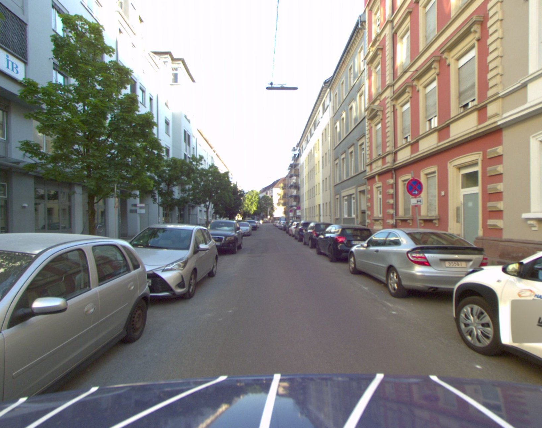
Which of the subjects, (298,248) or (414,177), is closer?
(414,177)

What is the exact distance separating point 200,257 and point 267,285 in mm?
1954

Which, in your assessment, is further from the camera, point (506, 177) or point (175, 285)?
point (506, 177)

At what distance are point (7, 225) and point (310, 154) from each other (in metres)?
39.0

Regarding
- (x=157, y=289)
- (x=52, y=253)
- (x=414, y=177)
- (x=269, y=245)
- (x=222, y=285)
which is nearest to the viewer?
(x=52, y=253)

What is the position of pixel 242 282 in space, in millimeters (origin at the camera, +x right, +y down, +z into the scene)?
(-779, 1922, 8555)

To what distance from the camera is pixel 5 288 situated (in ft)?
7.92

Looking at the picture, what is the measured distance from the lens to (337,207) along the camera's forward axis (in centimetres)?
2952

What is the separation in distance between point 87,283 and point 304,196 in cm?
5065

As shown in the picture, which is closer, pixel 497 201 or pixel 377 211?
pixel 497 201

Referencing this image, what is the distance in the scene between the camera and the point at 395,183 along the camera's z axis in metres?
15.8

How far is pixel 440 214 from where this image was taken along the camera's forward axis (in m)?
11.8

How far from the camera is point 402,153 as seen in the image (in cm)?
1499

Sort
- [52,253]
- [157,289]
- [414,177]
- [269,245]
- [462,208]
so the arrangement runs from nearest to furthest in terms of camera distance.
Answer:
[52,253]
[157,289]
[462,208]
[414,177]
[269,245]

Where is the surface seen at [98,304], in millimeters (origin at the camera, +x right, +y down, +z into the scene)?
(-1811, 960, 3229)

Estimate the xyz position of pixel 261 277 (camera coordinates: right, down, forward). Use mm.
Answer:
(-249, 1882, 8891)

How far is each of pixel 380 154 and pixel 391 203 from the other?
356cm

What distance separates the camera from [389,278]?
19.9ft

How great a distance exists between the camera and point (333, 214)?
99.6 feet

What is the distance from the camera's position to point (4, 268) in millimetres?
2648

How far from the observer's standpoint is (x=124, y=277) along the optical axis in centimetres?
384

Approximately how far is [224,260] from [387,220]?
9209 mm

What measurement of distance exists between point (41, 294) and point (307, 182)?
1913 inches
